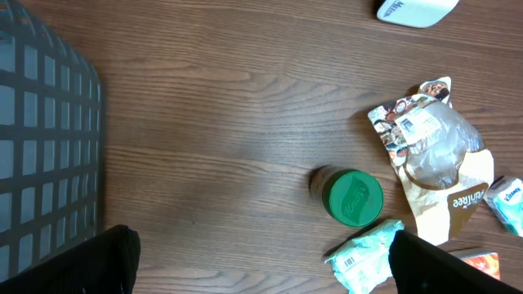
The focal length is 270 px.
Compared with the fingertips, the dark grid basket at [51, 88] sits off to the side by 6.9 in to the left.
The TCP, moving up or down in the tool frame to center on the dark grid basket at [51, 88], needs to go 0.8 in up.
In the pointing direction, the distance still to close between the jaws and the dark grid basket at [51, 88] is 5.8 in.
